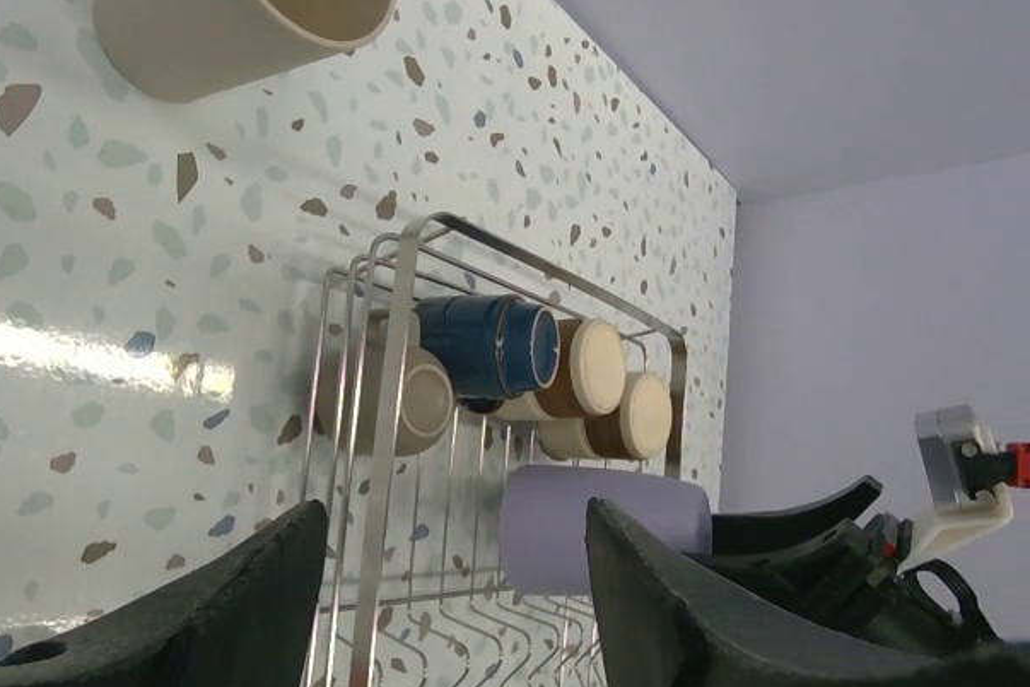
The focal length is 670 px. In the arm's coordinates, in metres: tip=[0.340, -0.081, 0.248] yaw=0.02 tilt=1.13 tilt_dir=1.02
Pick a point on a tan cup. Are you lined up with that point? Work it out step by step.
Tan cup: pixel (185, 41)
Spot straight below the gripper: (80, 460)
Gap right in the picture ≈ 0.012 m
Gap up in the picture ≈ 0.173 m
Picture right, in the arm's axes = (cos(yaw), sin(yaw)) = (cos(0.02), sin(0.02)) = (1.000, 0.020)
Picture up, in the arm's axes = (-sin(yaw), cos(yaw)) = (-0.020, 1.000)
Move = gap right × picture right + gap up × picture up = 0.012 × (1.000, 0.020) + 0.173 × (-0.020, 1.000) = (0.009, 0.173) m
New position = tip + move = (0.340, -0.081) + (0.009, 0.173) = (0.349, 0.092) m
Distance to move = √(0.009² + 0.173²) = 0.173 m
Lined up (within 0.02 m)? 0.173 ≥ 0.02, so no
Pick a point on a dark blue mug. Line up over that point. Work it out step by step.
Dark blue mug: pixel (496, 342)
Spot straight below the gripper: (80, 460)
Gap right in the picture ≈ 0.183 m
Gap up in the picture ≈ 0.062 m
Picture right, in the arm's axes = (cos(yaw), sin(yaw)) = (cos(0.02), sin(0.02)) = (1.000, 0.020)
Picture up, in the arm's axes = (-sin(yaw), cos(yaw)) = (-0.020, 1.000)
Move = gap right × picture right + gap up × picture up = 0.183 × (1.000, 0.020) + 0.062 × (-0.020, 1.000) = (0.182, 0.066) m
New position = tip + move = (0.340, -0.081) + (0.182, 0.066) = (0.522, -0.015) m
Distance to move = √(0.182² + 0.066²) = 0.194 m
Lined up before the move (within 0.02 m)? 0.194 ≥ 0.02, so no
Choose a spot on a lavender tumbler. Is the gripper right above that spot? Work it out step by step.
Lavender tumbler: pixel (542, 516)
Spot straight below the gripper: (80, 460)
Gap right in the picture ≈ 0.191 m
Gap up in the picture ≈ -0.035 m
Picture right, in the arm's axes = (cos(yaw), sin(yaw)) = (cos(0.02), sin(0.02)) = (1.000, 0.020)
Picture up, in the arm's axes = (-sin(yaw), cos(yaw)) = (-0.020, 1.000)
Move = gap right × picture right + gap up × picture up = 0.191 × (1.000, 0.020) + (-0.035) × (-0.020, 1.000) = (0.192, -0.031) m
New position = tip + move = (0.340, -0.081) + (0.192, -0.031) = (0.532, -0.112) m
Distance to move = √(0.192² + (-0.031)²) = 0.194 m
Lined up (within 0.02 m)? 0.194 ≥ 0.02, so no
